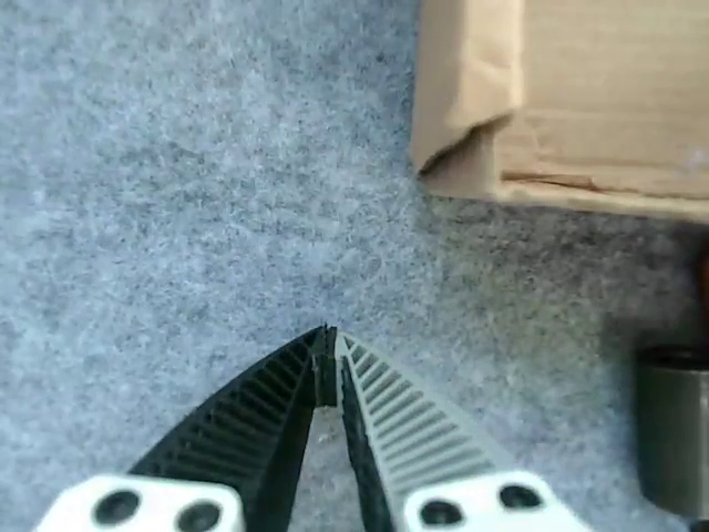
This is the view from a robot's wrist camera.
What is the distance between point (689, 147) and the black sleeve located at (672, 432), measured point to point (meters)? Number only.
0.062
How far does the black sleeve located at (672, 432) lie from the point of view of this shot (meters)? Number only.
0.107
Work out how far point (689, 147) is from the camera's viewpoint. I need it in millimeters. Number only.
110
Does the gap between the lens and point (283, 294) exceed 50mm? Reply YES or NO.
YES.
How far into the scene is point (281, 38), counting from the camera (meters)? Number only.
0.113
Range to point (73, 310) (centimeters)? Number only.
12.0
